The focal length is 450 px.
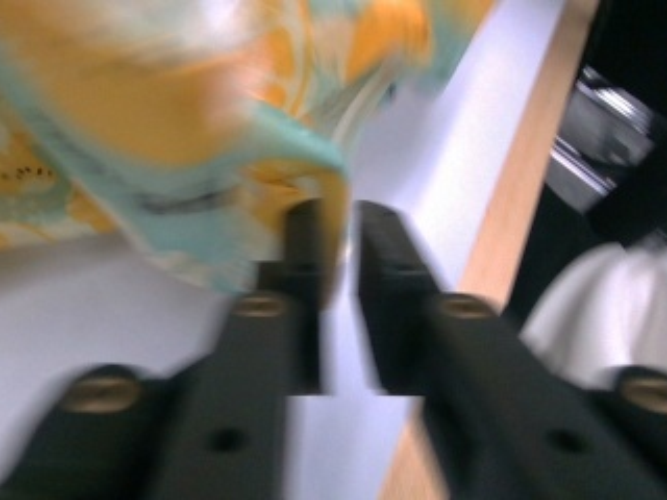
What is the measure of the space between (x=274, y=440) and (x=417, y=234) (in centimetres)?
13.4

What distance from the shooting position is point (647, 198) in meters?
0.431

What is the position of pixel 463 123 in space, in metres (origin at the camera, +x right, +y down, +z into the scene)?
(0.061, -0.059, 0.216)

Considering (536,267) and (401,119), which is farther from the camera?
(536,267)

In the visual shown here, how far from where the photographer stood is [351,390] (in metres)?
0.140

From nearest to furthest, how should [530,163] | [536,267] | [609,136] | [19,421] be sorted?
1. [19,421]
2. [530,163]
3. [536,267]
4. [609,136]

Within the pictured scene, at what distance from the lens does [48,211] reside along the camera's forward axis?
0.366ft

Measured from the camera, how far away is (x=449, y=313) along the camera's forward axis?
0.075 metres

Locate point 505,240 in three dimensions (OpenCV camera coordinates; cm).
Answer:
(7.2, -0.4, 19.6)

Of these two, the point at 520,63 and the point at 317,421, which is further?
the point at 520,63

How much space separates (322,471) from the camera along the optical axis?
127 mm

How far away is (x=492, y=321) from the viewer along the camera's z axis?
7.2 cm

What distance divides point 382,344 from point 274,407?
0.035m

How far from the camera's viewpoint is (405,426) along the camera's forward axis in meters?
0.144

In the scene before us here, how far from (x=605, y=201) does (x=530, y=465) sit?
489 millimetres

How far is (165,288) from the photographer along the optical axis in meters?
0.122

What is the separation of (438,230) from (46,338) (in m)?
0.139

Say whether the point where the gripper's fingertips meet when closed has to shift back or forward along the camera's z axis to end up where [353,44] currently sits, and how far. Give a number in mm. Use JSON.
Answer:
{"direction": "forward", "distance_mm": 38}

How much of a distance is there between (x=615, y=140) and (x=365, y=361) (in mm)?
1733

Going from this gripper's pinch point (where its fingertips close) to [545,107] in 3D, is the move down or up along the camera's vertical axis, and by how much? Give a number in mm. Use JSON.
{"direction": "up", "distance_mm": 72}

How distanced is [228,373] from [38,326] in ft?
0.271

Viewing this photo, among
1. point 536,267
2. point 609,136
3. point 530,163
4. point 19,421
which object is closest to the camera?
point 19,421

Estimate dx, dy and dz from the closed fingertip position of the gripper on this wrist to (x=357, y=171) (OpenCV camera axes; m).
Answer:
(0.011, -0.026, 0.071)

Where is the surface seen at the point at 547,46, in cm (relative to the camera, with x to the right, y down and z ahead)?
(12.8, -12.2, 27.8)

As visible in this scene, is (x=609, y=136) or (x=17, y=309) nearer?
(x=17, y=309)

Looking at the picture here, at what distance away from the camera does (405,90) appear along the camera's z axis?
210 millimetres

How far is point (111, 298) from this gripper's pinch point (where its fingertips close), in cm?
6.6
